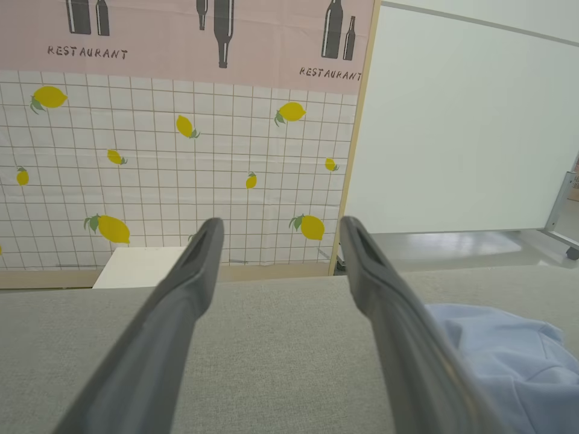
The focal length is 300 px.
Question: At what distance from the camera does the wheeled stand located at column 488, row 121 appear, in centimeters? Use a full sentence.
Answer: From the lens, the wheeled stand located at column 488, row 121 is about 116.7 centimeters away.

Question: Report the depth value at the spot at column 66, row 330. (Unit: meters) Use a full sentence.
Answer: The distance from the camera to the spot at column 66, row 330 is 0.300 meters.

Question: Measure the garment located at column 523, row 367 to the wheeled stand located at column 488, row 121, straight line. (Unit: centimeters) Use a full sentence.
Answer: The 3D distance between the garment located at column 523, row 367 and the wheeled stand located at column 488, row 121 comes to 122.1 centimeters.

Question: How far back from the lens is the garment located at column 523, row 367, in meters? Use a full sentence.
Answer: The garment located at column 523, row 367 appears at a camera distance of 0.222 meters.

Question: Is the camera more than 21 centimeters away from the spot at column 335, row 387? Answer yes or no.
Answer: yes

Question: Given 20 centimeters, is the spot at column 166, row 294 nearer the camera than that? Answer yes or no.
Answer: yes

